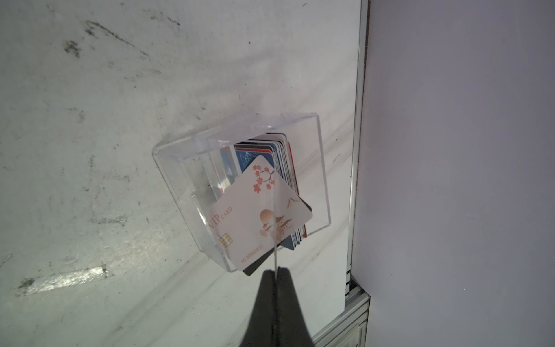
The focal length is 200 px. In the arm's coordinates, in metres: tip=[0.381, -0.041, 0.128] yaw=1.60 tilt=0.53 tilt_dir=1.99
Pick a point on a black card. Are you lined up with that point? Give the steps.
Black card: pixel (252, 268)
Spot straight below the gripper: (234, 218)
Error right in the picture ≈ 0.012 m
Error up in the picture ≈ -0.043 m
Picture right, in the arm's axes = (cos(yaw), sin(yaw)) = (cos(1.60), sin(1.60)) = (-0.029, 1.000)
Picture up, in the arm's axes = (-sin(yaw), cos(yaw)) = (-1.000, -0.029)
Move = error right × picture right + error up × picture up = 0.012 × (-0.029, 1.000) + (-0.043) × (-1.000, -0.029) = (0.043, 0.013) m
New position = tip + move = (0.381, -0.041) + (0.043, 0.013) = (0.424, -0.028) m
Length of the move = √(0.043² + 0.013²) = 0.045 m
Lined up (within 0.02 m)? 0.045 ≥ 0.02, so no
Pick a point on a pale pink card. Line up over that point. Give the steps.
Pale pink card: pixel (246, 216)
Spot straight below the gripper: (234, 218)
Error right in the picture ≈ 0.008 m
Error up in the picture ≈ 0.002 m
Picture right, in the arm's axes = (cos(yaw), sin(yaw)) = (cos(1.60), sin(1.60)) = (-0.029, 1.000)
Picture up, in the arm's axes = (-sin(yaw), cos(yaw)) = (-1.000, -0.029)
Move = error right × picture right + error up × picture up = 0.008 × (-0.029, 1.000) + 0.002 × (-1.000, -0.029) = (-0.002, 0.008) m
New position = tip + move = (0.381, -0.041) + (-0.002, 0.008) = (0.379, -0.033) m
Length of the move = √((-0.002)² + 0.008²) = 0.008 m
Lined up before moving (within 0.02 m)? 0.008 < 0.02, so yes
